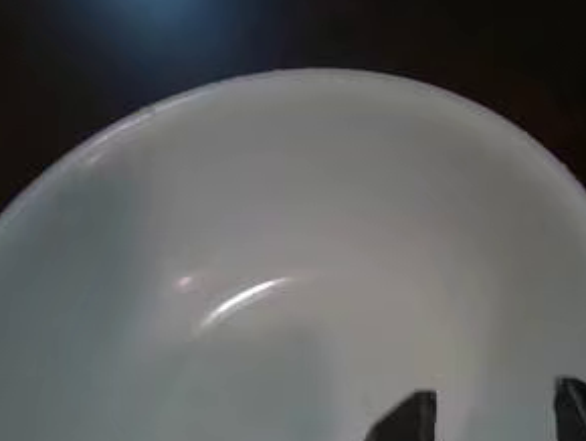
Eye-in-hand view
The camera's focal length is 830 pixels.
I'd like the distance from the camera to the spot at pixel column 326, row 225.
Around 22 cm
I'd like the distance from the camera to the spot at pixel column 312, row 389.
Around 20 cm
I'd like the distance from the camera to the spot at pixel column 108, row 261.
Around 21 cm
